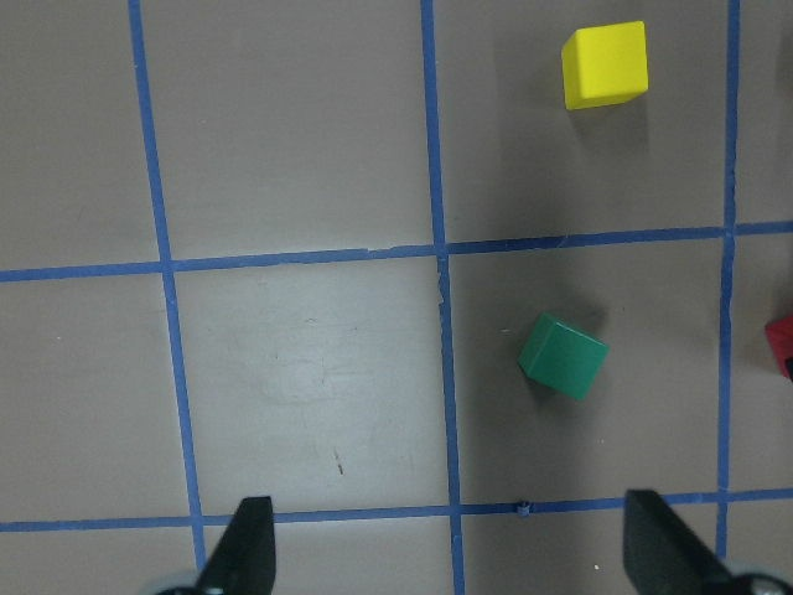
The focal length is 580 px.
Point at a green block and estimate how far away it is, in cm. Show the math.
Position in the image: (563, 358)
Edges: (527, 340), (595, 374)
Span in pixels = sqrt((595 - 527)^2 + (374 - 340)^2) = 76 px
Physical span ≈ 6.1 cm
Distance from the camera = focal length * physical span / span in pixels = 580 * 6.1 / 76 = 46.6 cm
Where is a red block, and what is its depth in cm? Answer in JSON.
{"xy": [775, 337], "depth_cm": 49.7}
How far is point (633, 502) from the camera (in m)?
0.14
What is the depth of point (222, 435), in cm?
54.4
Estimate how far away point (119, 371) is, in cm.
53.4
